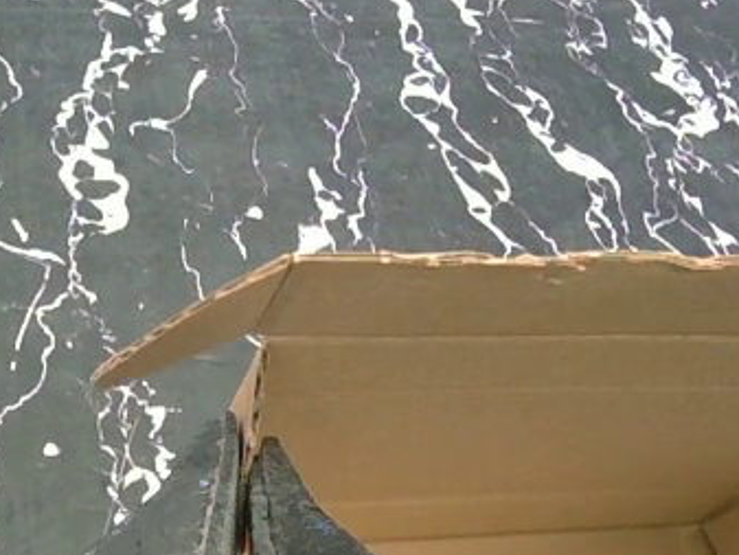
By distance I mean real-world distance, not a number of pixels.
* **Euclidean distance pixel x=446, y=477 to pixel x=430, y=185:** 7 in
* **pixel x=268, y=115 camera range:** 15 in
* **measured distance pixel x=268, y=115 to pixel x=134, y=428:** 6 in
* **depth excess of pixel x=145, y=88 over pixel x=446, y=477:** 5 in
